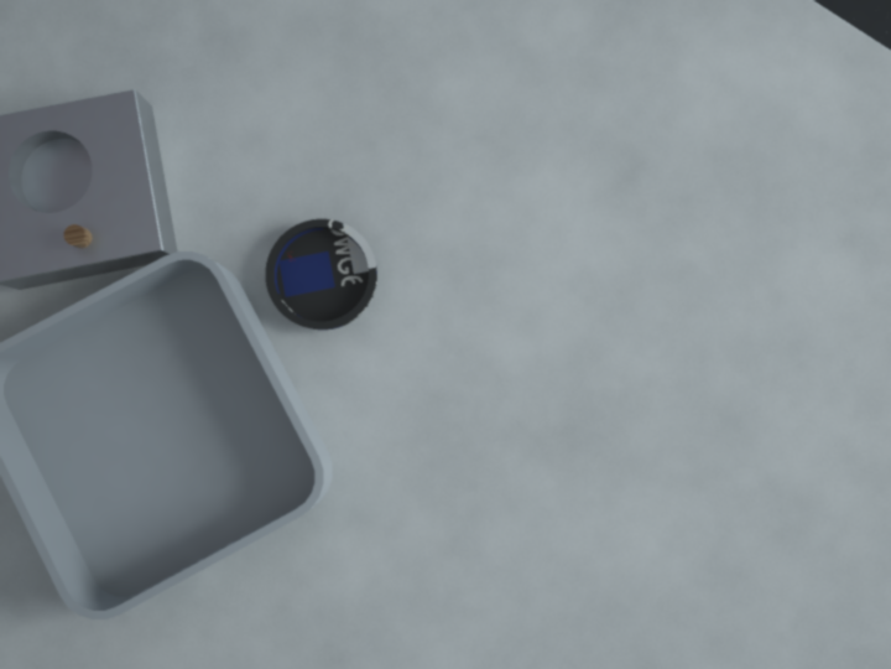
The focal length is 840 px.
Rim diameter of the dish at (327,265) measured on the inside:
1.7 inches
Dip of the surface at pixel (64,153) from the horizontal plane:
0 deg
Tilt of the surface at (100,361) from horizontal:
0 deg
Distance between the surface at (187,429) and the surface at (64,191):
4.9 inches
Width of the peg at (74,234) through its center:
0.4 inches
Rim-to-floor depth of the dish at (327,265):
0.3 inches
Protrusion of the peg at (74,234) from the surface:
0.3 inches
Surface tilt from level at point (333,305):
0 deg
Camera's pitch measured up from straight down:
4 deg
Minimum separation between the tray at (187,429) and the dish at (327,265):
0.4 inches
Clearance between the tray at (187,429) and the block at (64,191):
0.2 inches
